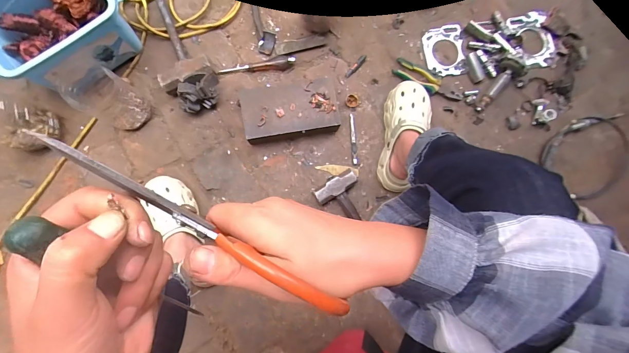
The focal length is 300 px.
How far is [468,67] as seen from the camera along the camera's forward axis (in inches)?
28.62

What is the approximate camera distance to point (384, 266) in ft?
0.64

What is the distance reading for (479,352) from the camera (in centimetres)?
20.0

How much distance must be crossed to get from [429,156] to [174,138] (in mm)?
572

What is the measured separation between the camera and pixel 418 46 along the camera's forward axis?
29.01 inches

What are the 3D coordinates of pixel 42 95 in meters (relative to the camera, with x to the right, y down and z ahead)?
(-0.651, -0.195, 0.730)

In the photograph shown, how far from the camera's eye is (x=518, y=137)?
70.5cm

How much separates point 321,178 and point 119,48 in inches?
21.07

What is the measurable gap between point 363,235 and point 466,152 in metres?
0.24

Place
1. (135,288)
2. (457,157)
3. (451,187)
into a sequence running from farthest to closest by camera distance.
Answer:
(457,157) → (451,187) → (135,288)

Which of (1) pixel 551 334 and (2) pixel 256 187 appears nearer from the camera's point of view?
(1) pixel 551 334

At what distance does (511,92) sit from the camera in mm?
706

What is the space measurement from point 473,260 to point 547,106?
679mm

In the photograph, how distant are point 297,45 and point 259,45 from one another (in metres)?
0.09

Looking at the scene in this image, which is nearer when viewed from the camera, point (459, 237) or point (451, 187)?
point (459, 237)

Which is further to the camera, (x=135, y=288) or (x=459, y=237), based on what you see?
(x=459, y=237)

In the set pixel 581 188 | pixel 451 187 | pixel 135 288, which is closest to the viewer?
pixel 135 288

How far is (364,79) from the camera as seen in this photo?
74.4 cm

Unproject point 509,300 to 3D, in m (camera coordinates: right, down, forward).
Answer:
(0.121, 0.077, 0.189)

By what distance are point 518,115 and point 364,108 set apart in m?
0.35

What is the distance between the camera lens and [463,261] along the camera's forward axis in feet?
0.64

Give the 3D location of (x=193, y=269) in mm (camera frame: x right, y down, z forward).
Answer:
(-64, 49, 161)

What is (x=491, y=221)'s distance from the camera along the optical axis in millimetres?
223
